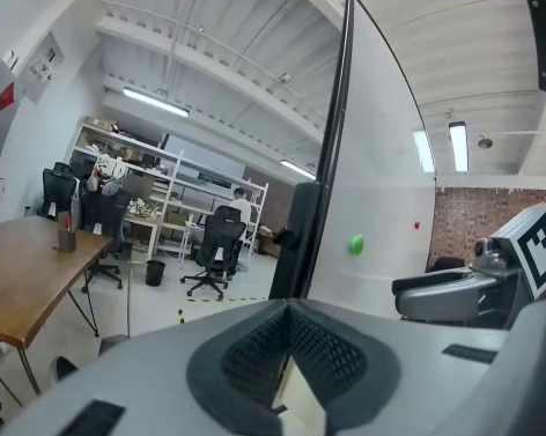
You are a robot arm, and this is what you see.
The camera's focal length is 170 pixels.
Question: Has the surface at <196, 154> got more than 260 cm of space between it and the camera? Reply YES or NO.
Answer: YES

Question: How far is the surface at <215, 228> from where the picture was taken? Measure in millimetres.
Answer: Approx. 2491 mm

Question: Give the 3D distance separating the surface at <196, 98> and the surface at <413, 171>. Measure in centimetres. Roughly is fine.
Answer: Approx. 439 cm

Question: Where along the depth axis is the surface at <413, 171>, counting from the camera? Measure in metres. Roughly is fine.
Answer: Approx. 0.55 m

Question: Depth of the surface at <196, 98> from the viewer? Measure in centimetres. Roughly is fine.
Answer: Approx. 333 cm

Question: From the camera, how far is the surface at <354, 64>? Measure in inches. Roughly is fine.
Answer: Approx. 10 in

